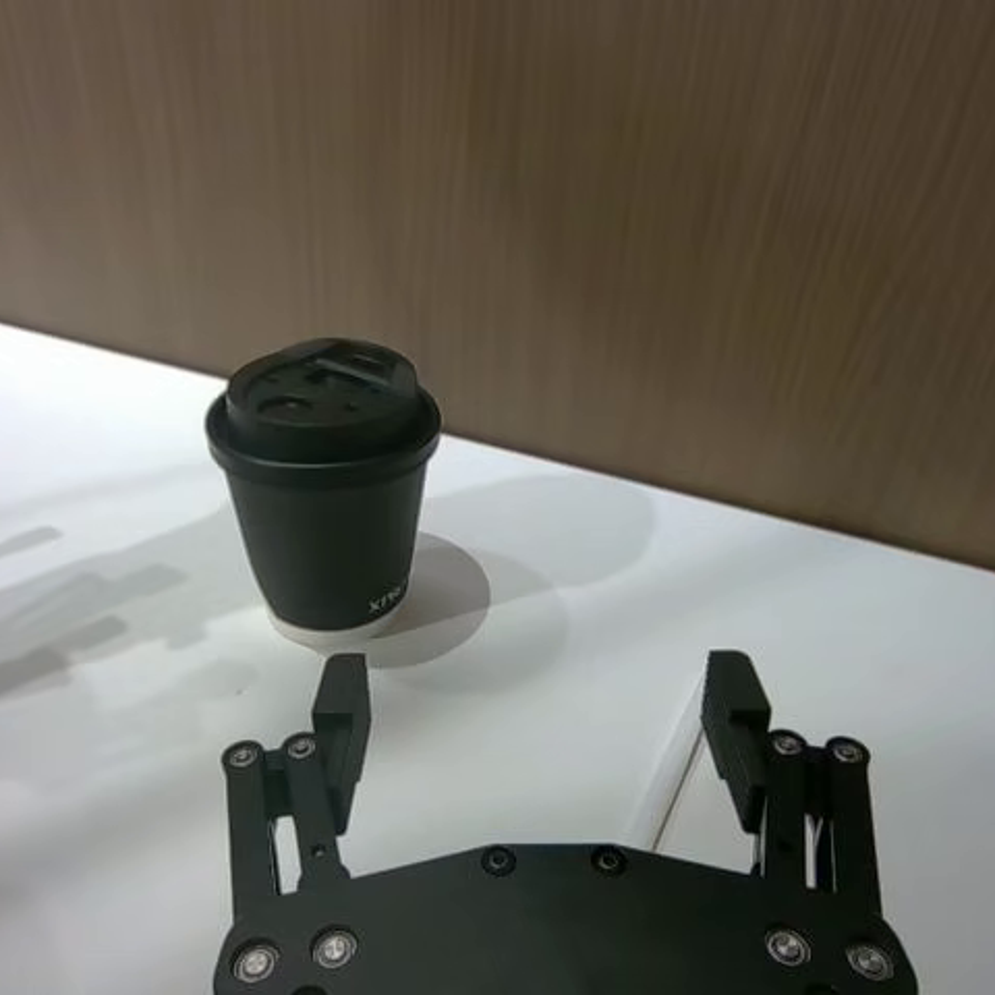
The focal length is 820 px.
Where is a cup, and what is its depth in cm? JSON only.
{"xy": [324, 430], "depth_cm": 28.0}
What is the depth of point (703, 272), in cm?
40.1
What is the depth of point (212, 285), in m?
0.52
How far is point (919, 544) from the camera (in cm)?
43.1
